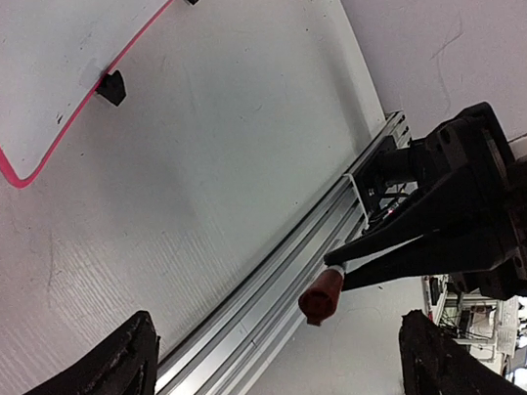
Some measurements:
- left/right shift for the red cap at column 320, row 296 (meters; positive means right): 0.012
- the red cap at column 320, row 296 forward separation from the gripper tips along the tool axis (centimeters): 1.3
